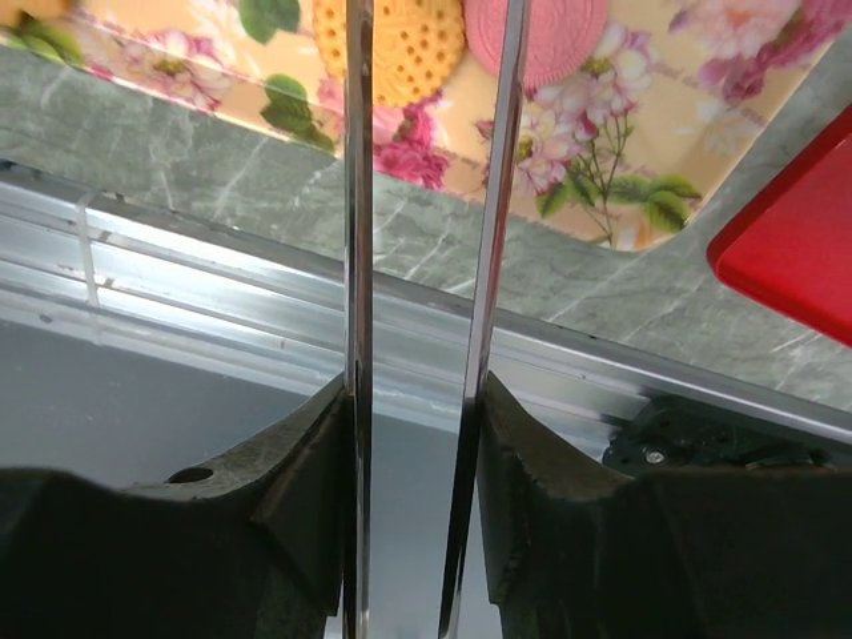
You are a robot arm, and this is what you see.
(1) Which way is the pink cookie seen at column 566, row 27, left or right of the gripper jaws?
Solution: right
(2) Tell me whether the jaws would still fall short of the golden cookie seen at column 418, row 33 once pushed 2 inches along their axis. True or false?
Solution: true
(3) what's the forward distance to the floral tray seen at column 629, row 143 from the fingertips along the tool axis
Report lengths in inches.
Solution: 3.7
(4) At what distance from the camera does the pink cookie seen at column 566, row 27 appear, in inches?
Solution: 6.5
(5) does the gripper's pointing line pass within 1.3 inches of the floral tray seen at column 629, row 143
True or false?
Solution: false
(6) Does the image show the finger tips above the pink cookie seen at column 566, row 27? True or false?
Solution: false
